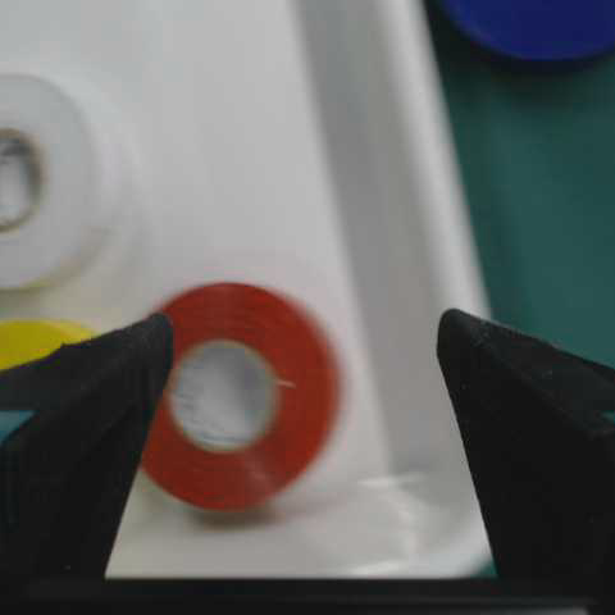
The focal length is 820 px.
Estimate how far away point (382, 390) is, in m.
0.269
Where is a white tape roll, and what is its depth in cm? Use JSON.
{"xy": [22, 178], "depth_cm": 30.1}
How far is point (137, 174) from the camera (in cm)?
29.5
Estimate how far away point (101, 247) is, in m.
0.298
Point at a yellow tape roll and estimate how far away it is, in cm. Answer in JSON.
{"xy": [13, 342], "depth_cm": 28.6}
